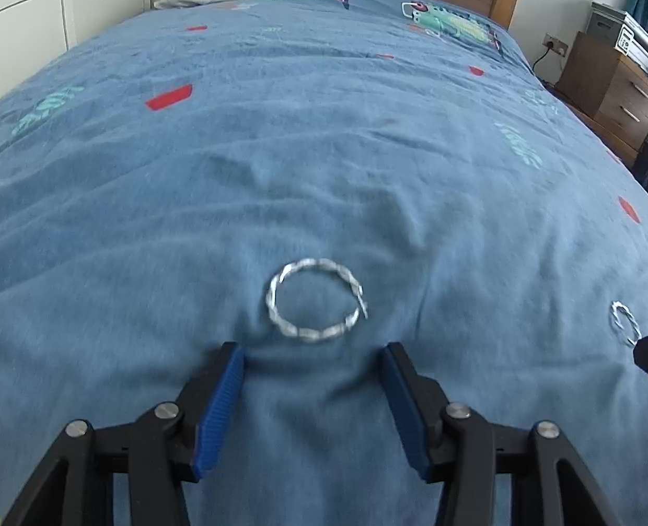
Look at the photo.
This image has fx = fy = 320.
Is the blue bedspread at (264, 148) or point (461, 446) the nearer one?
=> Point (461, 446)
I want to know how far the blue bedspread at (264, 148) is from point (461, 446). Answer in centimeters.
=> 18 cm
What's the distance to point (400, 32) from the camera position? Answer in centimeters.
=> 60 cm
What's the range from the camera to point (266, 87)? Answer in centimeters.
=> 25 cm
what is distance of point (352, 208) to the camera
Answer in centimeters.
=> 16 cm
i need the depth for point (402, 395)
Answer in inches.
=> 3 in
